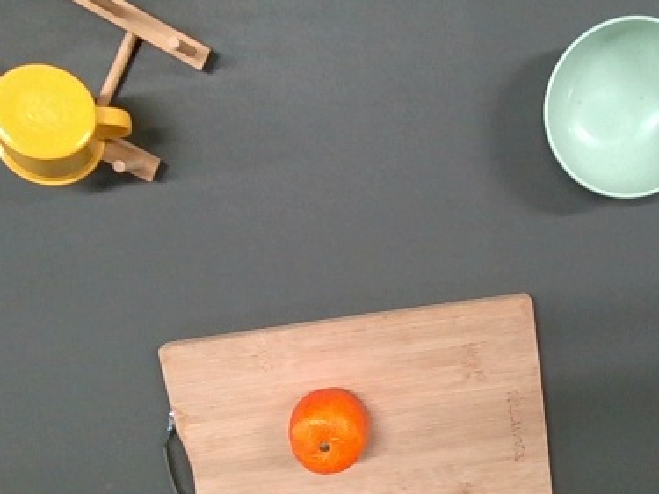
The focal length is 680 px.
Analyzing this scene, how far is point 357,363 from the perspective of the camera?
594 mm

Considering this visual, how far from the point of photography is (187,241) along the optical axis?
1.995 ft

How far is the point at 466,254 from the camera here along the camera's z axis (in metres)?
0.582

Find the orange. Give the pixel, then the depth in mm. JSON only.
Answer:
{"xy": [327, 428], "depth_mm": 550}

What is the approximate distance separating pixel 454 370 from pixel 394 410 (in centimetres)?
6.5

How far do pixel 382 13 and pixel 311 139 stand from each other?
4.58 inches

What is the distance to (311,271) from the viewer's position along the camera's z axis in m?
0.600

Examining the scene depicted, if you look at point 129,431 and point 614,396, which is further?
point 129,431

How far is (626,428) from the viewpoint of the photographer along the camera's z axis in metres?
0.585

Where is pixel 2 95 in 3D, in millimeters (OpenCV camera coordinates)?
(-213, -98, 486)

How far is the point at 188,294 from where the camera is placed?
615 mm

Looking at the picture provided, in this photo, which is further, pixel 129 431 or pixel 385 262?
pixel 129 431

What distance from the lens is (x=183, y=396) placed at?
0.617m

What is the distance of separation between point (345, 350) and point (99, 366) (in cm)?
22.3

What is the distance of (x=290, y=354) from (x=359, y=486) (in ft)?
0.456

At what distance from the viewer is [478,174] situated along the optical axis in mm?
571

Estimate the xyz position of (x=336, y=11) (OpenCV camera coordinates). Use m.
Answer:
(0.007, -0.189, 0.567)
